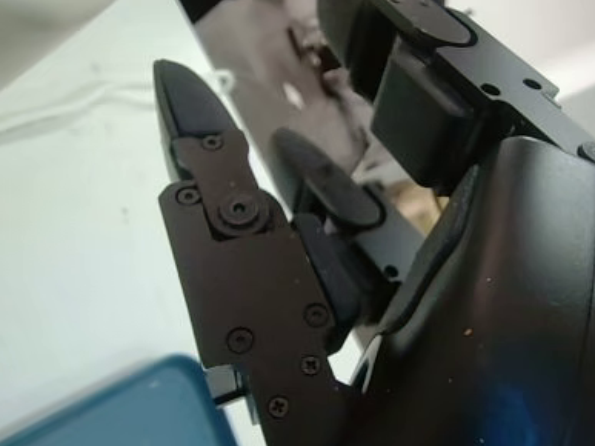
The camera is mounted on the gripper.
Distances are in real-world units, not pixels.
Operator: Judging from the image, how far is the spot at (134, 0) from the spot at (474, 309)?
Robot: My estimate is 48.2 centimetres.
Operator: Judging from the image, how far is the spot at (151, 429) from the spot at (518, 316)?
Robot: My estimate is 28.2 centimetres.
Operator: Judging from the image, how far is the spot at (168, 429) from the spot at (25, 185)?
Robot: My estimate is 16.8 centimetres.
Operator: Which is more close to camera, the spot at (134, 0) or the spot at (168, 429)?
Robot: Closer: the spot at (168, 429)
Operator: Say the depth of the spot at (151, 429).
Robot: The spot at (151, 429) sits about 28.7 centimetres away.
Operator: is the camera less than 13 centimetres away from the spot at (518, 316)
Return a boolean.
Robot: True
